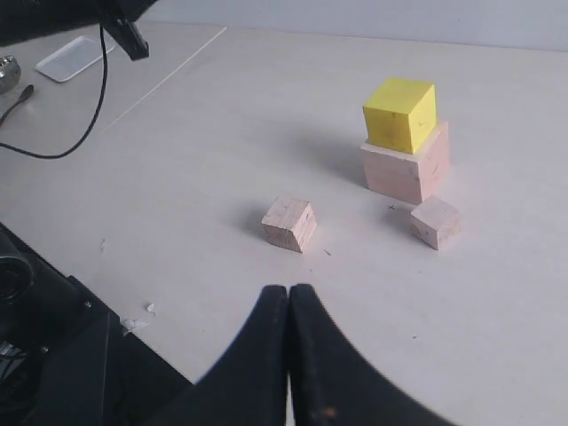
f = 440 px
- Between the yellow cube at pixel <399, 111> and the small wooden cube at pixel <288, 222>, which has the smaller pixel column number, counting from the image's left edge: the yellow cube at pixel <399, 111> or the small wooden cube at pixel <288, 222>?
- The small wooden cube
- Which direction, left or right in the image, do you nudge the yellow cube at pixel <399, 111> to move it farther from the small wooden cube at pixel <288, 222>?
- Right
